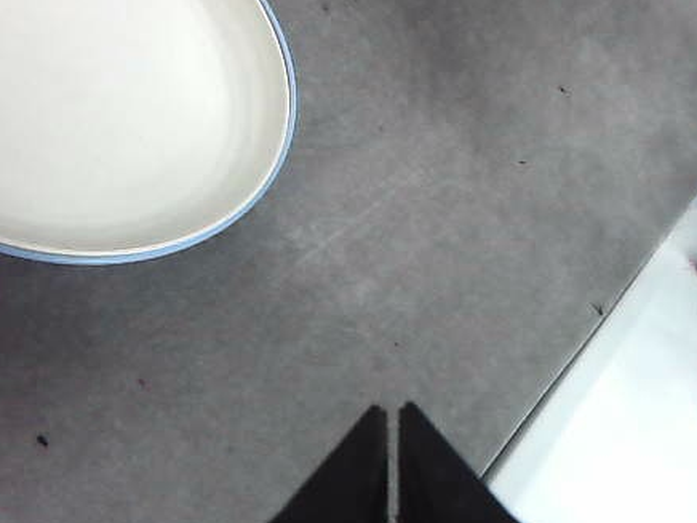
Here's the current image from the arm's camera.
Input: From this vantage point, how far off is pixel <267, 178>? [cm]
Output: ~31.0cm
Input: What's the distance between the blue plate at <262, 179> and the white plate at <48, 59>? [cm]
Output: ~11.1cm
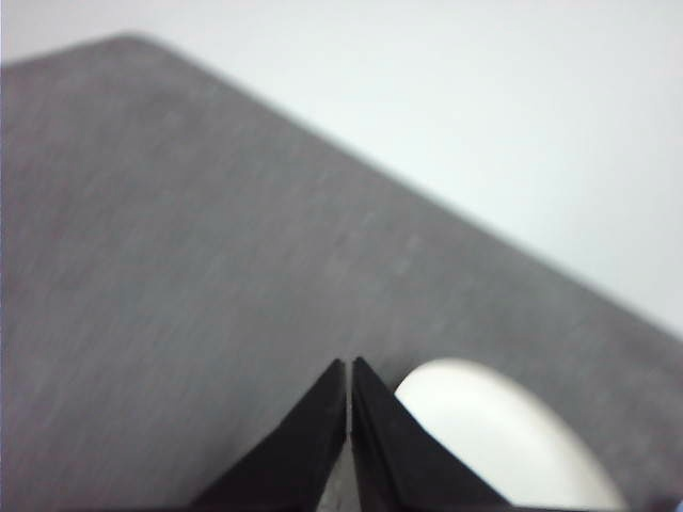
Input: From this vantage point, how far off is the white plate at <502, 437>? [cm]
Output: ~36.2cm
Input: What's the distance between the white plate at <502, 437> and pixel <229, 159>? [cm]
Output: ~35.4cm
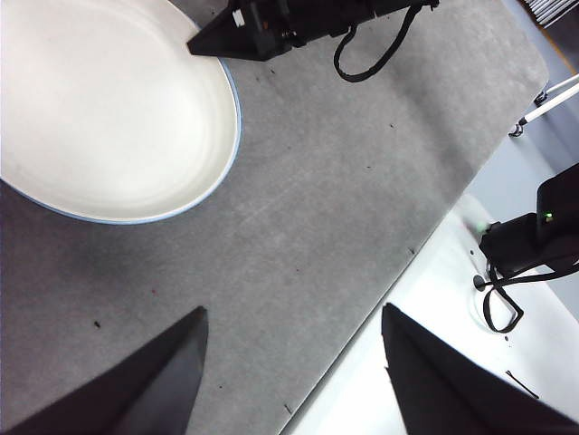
Input: From this vantage point, how far off is the white plate at <99, 99>? [cm]
Output: ~30.6cm
Input: What's the distance between pixel <52, 247> and the white plate at <99, 99>? [cm]
Output: ~11.3cm
